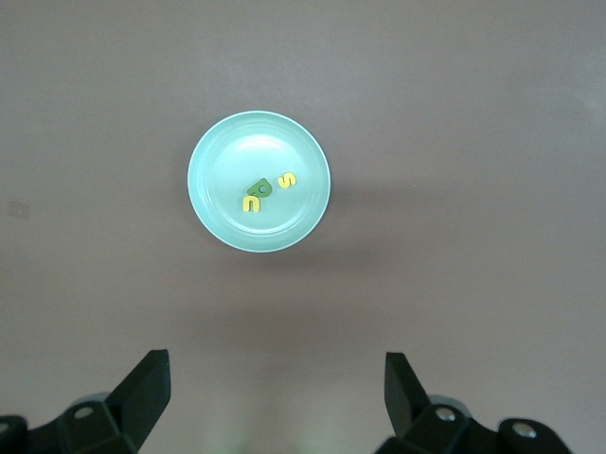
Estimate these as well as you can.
**Tell me whether the blue plate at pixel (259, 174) sits left of the fingers.**
yep

**What vertical jog, in the tool frame, puts the fingertips in line with the blue plate?**
95 mm up

**How far must the jaws travel forward to reach the level of the blue plate?**
380 mm

